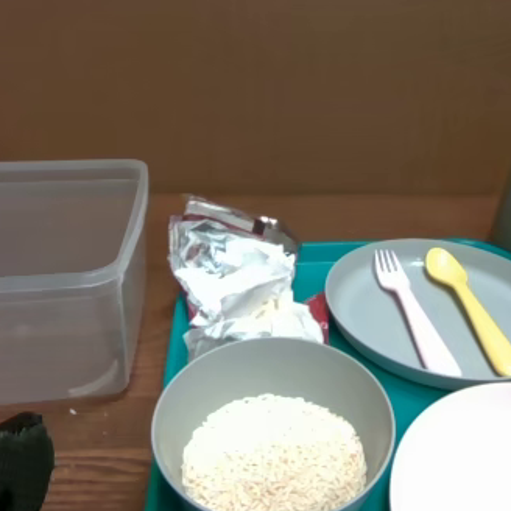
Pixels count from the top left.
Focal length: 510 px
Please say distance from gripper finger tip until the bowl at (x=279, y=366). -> 8.3 inches
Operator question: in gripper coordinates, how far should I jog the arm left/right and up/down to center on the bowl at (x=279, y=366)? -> left 0.3 inches, then down 4.6 inches
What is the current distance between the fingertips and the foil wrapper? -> 11.8 inches
